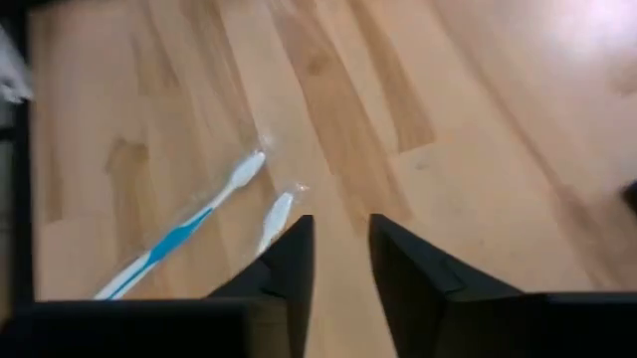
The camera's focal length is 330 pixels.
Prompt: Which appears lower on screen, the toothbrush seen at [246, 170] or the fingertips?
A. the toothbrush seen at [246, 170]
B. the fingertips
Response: B

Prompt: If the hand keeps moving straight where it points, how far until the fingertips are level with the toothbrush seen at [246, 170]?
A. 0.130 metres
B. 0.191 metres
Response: A

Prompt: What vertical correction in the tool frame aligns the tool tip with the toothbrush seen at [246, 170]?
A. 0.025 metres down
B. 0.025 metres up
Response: A

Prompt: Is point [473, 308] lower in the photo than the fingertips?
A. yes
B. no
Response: A

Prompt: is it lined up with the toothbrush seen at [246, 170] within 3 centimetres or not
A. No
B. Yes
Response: A

